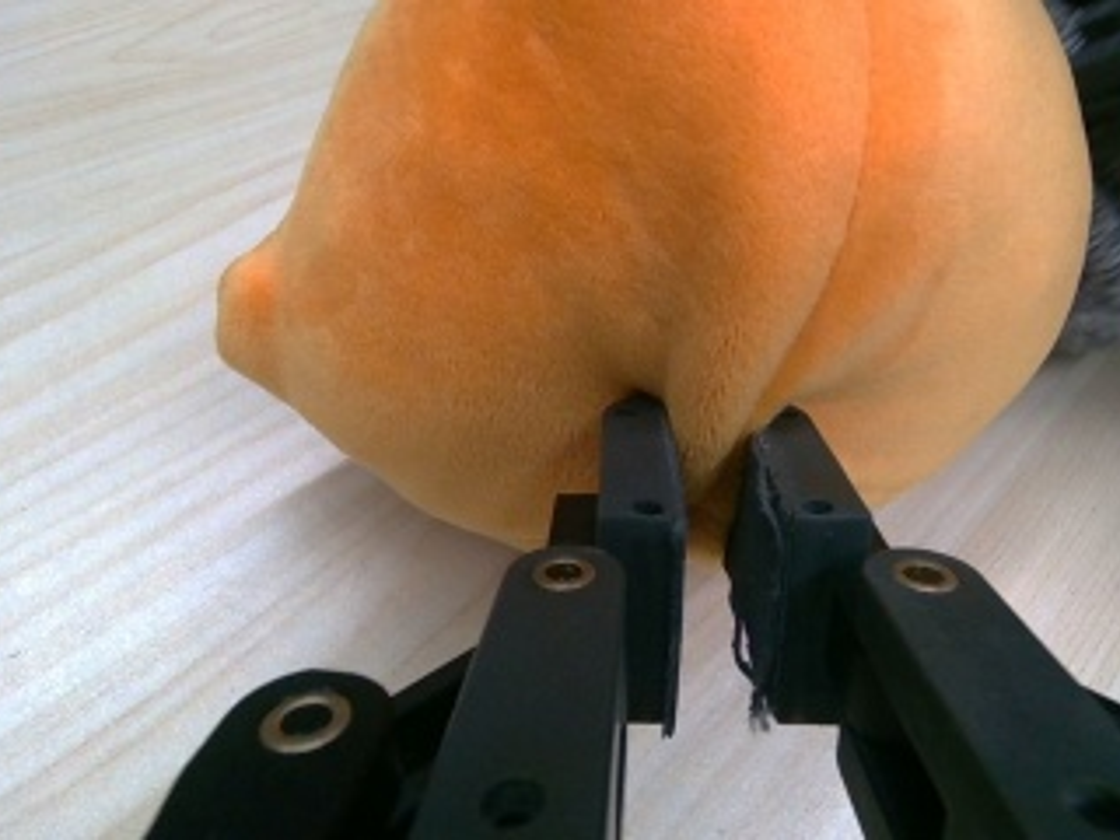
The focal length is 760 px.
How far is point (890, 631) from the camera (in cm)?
6.5
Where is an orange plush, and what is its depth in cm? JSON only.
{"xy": [722, 204], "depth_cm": 9.4}
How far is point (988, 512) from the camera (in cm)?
19.2
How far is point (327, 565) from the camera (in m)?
0.149
